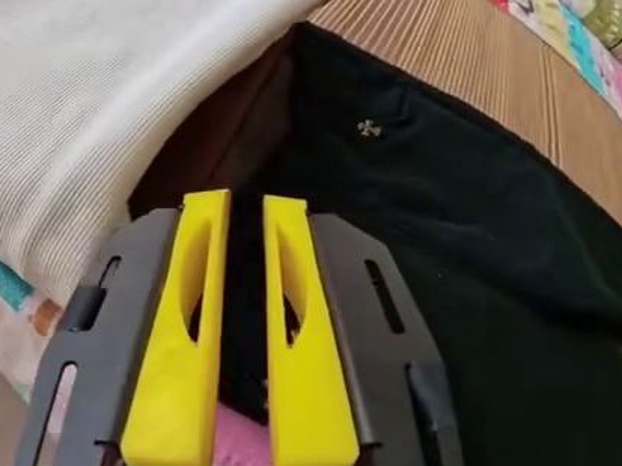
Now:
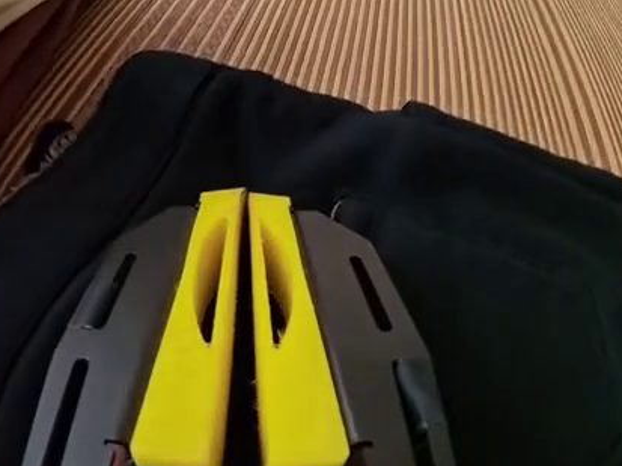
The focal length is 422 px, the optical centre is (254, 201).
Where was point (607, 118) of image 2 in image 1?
hidden
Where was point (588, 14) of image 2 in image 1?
[582, 163]
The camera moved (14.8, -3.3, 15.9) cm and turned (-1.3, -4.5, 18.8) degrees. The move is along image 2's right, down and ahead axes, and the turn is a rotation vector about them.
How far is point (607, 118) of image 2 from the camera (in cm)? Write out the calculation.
Match in image 1: hidden, so can't triangulate
Depth by eye ~ 31.0 cm
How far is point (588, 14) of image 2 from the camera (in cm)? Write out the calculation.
Match in image 1: (582, 163)
Lens distortion: too large to triangulate
Depth by eye ~ 42.3 cm
